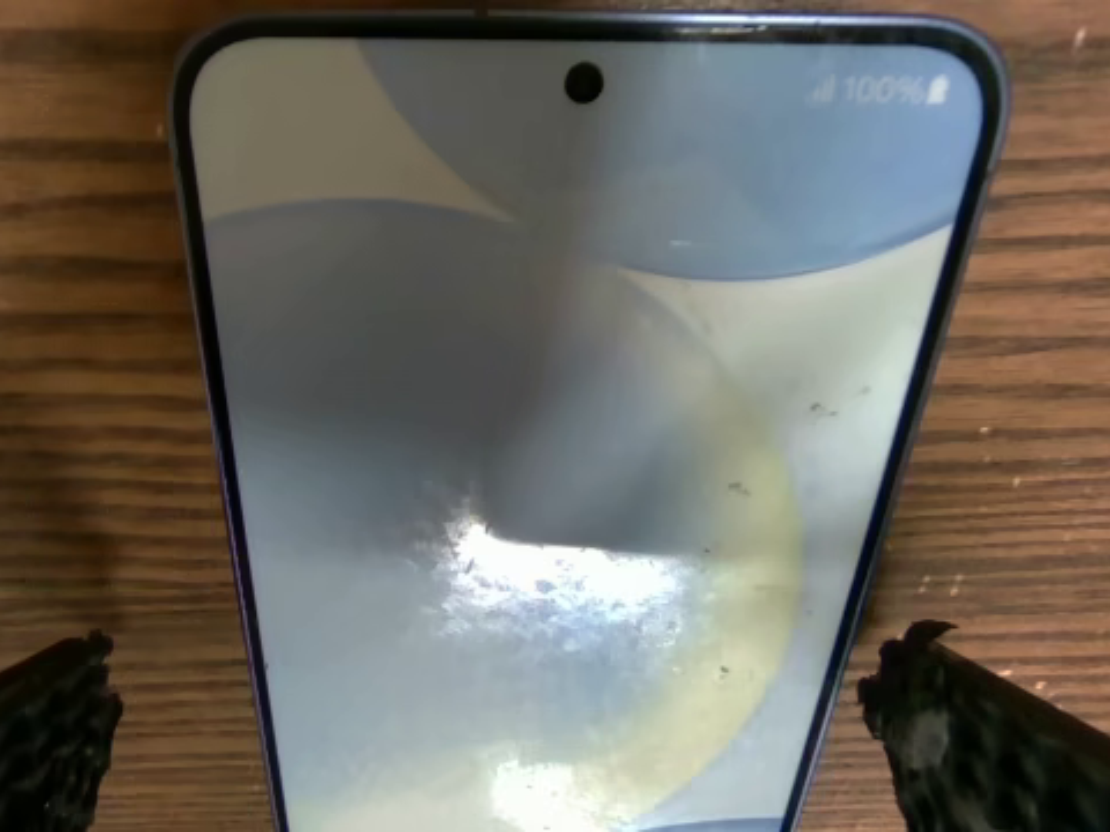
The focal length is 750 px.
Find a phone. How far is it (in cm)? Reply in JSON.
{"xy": [579, 234], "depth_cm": 7.5}
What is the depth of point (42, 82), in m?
0.074
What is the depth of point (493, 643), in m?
0.098
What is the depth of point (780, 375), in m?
0.081
